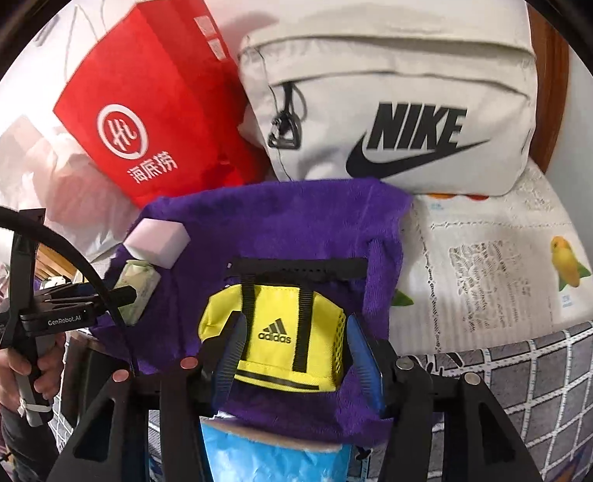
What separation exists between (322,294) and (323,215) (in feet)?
0.242

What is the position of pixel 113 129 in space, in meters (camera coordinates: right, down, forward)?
(-0.221, -0.140, 0.203)

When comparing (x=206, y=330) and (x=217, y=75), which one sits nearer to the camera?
(x=206, y=330)

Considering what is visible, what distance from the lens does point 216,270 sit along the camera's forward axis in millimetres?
236

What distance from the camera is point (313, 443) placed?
0.090m

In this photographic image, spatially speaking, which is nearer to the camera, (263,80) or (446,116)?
(446,116)

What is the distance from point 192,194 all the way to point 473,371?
0.336 metres

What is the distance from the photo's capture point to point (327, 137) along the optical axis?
19.5 cm

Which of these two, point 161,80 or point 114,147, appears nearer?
point 161,80

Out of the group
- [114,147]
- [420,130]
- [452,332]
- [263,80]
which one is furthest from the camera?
[114,147]

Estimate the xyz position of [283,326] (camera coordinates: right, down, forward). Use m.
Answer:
(-0.010, 0.061, 0.164)

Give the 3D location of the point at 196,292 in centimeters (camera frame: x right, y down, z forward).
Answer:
(-10.4, 5.2, 22.7)

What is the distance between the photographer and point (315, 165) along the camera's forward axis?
0.725 ft

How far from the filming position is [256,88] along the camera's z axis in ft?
0.661

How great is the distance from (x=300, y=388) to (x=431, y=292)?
125 millimetres

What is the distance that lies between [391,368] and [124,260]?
0.330m

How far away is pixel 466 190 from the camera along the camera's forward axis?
0.199m

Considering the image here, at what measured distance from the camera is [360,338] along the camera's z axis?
0.092m

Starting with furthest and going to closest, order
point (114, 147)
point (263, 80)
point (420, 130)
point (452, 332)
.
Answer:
point (114, 147), point (263, 80), point (420, 130), point (452, 332)

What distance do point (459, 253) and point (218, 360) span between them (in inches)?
8.04

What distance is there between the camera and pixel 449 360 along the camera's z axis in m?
0.124

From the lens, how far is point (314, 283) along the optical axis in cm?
19.5

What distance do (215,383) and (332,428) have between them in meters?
0.086
